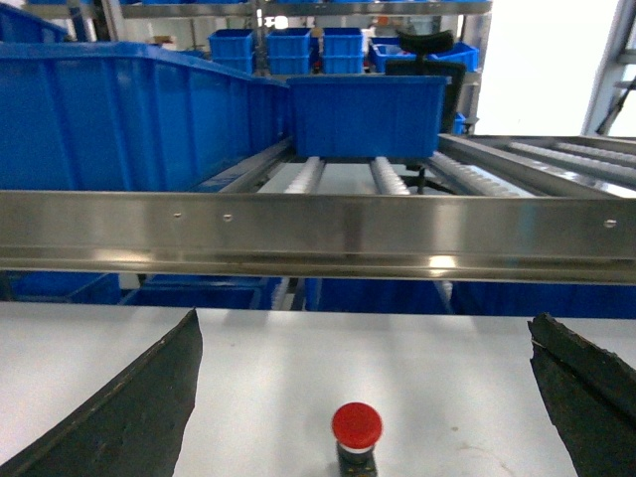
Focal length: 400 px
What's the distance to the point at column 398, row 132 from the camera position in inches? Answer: 35.1in
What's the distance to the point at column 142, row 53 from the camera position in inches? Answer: 15.6in
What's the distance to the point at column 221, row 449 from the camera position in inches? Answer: 14.0in
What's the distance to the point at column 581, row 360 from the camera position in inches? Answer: 3.2in
